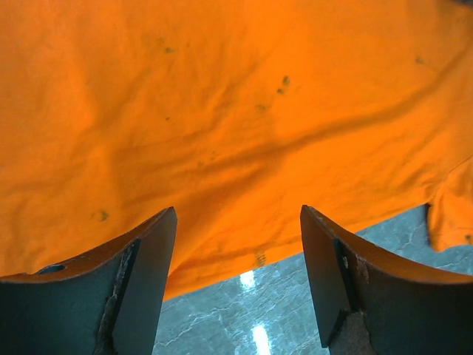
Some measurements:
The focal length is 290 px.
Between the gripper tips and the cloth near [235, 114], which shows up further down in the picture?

the gripper tips

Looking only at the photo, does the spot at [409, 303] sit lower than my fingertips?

yes

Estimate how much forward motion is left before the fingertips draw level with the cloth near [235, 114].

~0.097 m

